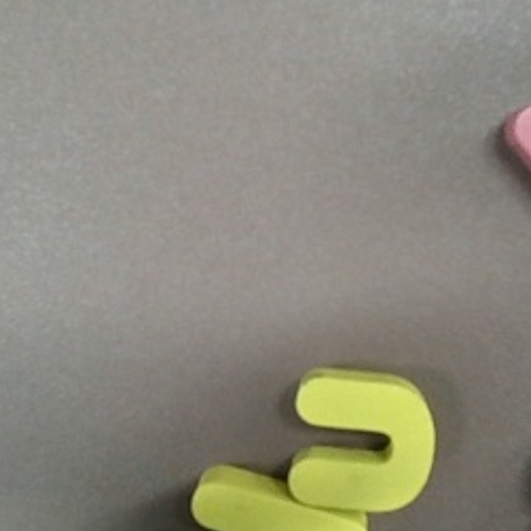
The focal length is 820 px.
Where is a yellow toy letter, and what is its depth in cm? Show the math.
Pixel: (345, 400)
Edges: (357, 508), (370, 373)
Span in the image = sqrt((370 - 357)^2 + (508 - 373)^2) = 136 px
Real span: about 2.4 cm
Distance = focal length * real span / span in the image = 820 * 2.4 / 136 = 14.5 cm
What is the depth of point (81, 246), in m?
0.144
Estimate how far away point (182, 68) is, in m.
0.138
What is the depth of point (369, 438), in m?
0.147
